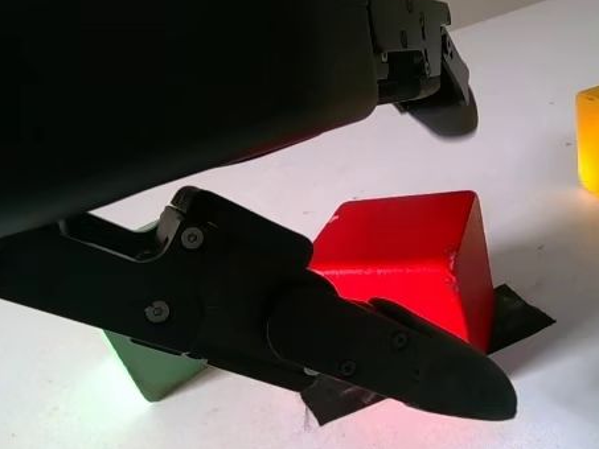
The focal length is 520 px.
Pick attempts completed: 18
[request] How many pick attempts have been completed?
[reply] 18 attempts
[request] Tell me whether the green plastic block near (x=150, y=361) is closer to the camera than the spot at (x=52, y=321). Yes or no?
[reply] Yes.
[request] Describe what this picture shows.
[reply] A black robotic gripper is seen close up over a white surface with red, green and yellow blocks and some black tape.
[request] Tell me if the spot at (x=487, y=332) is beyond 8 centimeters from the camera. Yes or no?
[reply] Yes.
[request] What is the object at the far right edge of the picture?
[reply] A yellow block
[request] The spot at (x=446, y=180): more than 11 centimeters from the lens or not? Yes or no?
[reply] Yes.
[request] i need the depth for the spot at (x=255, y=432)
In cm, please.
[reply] 16.2 centimeters.
